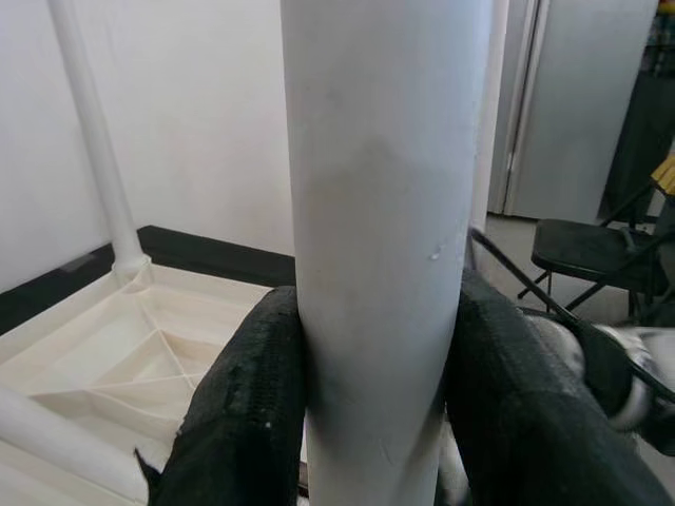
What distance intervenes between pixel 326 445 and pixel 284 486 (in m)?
0.022

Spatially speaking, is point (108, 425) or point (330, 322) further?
point (108, 425)

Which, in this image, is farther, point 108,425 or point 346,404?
point 108,425

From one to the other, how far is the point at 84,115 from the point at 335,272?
54.0 cm

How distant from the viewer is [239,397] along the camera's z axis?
0.061 meters

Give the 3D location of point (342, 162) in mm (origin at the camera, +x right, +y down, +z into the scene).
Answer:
(0, -13, 62)

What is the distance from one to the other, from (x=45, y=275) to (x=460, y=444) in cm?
76.4

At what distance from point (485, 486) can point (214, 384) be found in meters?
0.044

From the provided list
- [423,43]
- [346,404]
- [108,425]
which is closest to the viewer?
[423,43]

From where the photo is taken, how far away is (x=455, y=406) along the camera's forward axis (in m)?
0.077

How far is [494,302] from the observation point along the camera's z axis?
76 mm

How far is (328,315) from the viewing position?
0.234 feet

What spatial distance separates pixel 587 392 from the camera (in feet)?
0.195

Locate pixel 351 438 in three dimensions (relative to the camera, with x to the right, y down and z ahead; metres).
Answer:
(0.001, 0.035, 0.080)

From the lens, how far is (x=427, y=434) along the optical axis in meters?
0.081

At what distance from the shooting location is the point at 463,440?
7.4cm

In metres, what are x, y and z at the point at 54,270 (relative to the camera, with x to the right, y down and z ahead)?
(-0.461, 0.027, 0.676)

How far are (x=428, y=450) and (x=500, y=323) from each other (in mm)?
31

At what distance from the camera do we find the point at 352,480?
0.275 feet

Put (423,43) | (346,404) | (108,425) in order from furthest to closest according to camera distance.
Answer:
(108,425)
(346,404)
(423,43)

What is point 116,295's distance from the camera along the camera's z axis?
58.2cm
